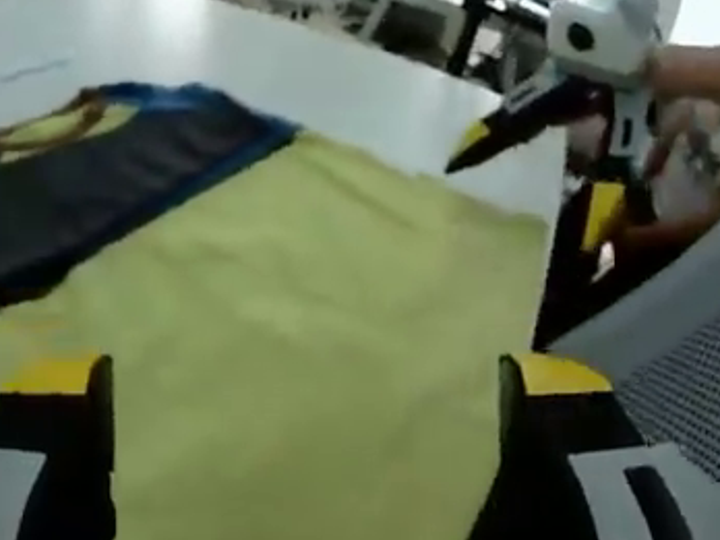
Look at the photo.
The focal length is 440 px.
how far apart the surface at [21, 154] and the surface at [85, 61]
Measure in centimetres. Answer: Approx. 24.4 centimetres
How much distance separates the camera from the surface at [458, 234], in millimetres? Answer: Approx. 332 millimetres
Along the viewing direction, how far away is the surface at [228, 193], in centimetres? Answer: Approx. 30.2 centimetres
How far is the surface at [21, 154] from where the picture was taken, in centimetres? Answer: Approx. 26.1 centimetres
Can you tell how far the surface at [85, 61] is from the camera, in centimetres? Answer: Approx. 42.0 centimetres
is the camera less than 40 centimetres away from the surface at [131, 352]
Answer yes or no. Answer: Yes
